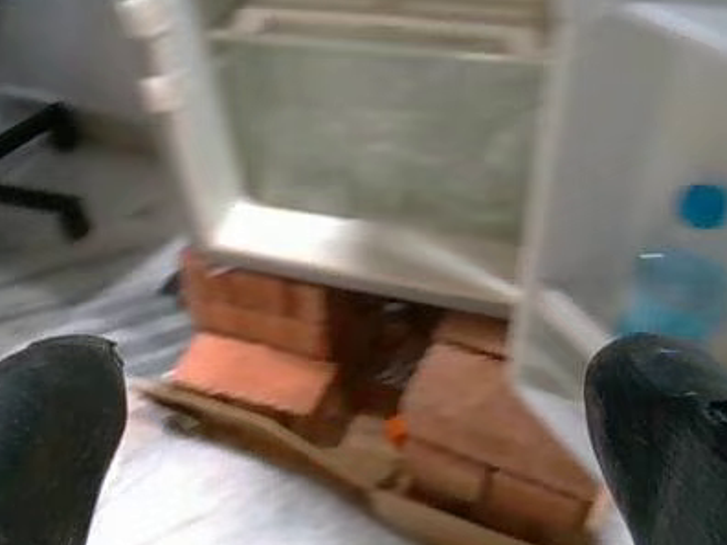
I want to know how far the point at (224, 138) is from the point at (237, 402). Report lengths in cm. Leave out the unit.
32.8

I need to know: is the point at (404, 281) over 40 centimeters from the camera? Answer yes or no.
yes

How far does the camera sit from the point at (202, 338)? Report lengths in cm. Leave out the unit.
100.7

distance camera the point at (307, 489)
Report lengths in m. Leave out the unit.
0.907

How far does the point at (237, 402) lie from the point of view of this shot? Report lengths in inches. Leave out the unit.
36.8

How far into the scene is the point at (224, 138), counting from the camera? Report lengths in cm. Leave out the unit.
87.7

